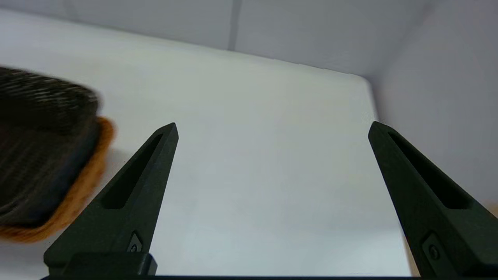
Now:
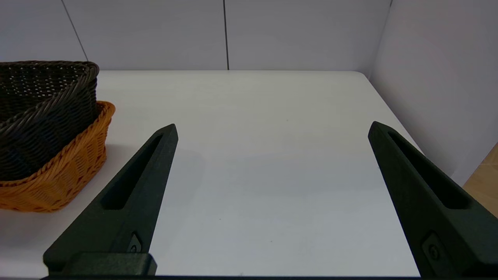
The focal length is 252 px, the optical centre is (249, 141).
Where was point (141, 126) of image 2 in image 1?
[137, 129]
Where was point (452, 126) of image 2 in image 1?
hidden
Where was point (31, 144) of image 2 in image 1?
[44, 199]
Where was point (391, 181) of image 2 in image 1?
on the gripper
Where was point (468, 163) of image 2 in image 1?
hidden
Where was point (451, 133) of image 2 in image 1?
hidden
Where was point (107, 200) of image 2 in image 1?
on the gripper
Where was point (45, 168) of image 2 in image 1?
[56, 212]
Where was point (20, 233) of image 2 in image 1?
[34, 249]
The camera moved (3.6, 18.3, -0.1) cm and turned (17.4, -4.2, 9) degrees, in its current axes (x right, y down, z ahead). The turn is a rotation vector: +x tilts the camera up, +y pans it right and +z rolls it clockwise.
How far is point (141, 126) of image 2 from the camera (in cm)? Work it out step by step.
Match in image 1: (137, 129)
Lens distortion: small
With the camera's turn undone = (137, 129) rotated by (-17.4, 4.2, -9) degrees = (160, 223)
Parallax in y = 223 - 126 = 97 px
Pixels from centre = 223 - 141 = 82 px
Depth = (focal length · move down - pixels from centre · move ahead) / parallax = (252 · 18.3 - 82 · (-0.1)) / 97 = (4611.6 - (-8.2)) / 97 = 4619.8 / 97 = 47.6 cm
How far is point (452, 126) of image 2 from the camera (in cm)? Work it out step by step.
Match in image 1: hidden, so can't triangulate
Estimated depth ≈ 36.4 cm
